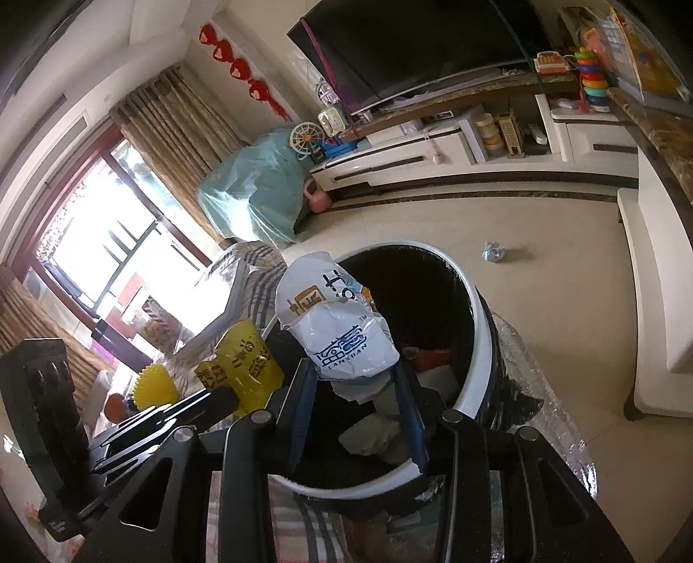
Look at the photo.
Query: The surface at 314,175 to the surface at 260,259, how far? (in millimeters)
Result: They're about 1363 millimeters apart.
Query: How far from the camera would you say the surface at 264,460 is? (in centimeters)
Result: Around 6.0 centimeters.
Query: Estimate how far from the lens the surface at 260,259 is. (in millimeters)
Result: The depth is 638 millimeters.
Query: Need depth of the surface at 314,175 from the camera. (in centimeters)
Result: Roughly 175.8 centimeters from the viewpoint.
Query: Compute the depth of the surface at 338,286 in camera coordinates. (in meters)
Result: 0.120 meters from the camera.
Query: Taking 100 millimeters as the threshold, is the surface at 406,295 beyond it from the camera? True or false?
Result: True.
